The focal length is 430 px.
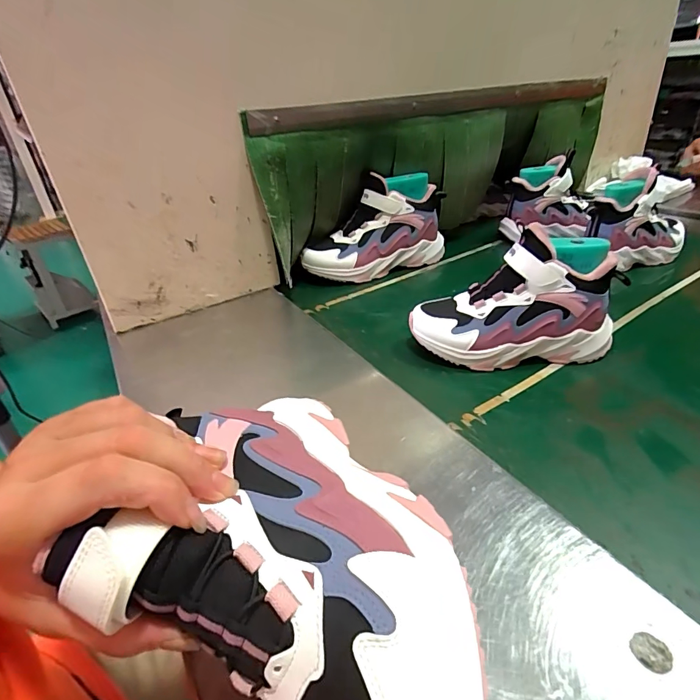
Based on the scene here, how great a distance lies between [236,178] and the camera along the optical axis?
0.572 m

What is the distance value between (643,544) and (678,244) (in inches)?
25.00

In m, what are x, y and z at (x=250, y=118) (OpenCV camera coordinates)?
(-0.128, -0.300, 0.546)

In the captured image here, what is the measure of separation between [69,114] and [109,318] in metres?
0.323

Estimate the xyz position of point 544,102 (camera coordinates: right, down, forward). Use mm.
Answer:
(382, -485, 813)

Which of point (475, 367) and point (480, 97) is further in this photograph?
point (480, 97)

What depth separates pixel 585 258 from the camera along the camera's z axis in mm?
450

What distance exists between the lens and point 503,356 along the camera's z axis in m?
0.483

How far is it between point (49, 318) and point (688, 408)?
9.119 ft

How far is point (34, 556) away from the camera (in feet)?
0.556

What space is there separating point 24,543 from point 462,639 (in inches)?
6.59

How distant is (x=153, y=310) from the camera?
0.589m

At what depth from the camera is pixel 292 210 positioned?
0.627 metres

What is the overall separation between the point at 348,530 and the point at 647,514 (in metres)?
0.265

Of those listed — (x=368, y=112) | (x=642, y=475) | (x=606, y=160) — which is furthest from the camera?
(x=606, y=160)

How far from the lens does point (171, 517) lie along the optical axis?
179mm

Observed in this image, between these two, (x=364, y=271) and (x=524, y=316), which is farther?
(x=364, y=271)

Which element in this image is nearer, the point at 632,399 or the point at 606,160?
the point at 632,399

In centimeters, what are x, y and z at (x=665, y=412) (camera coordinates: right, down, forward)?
(30.5, 6.0, 40.7)

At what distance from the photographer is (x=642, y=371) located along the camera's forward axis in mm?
460

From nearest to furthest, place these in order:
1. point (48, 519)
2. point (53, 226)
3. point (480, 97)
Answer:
point (48, 519) → point (480, 97) → point (53, 226)

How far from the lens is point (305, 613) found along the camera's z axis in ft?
0.566

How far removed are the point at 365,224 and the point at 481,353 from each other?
336 millimetres
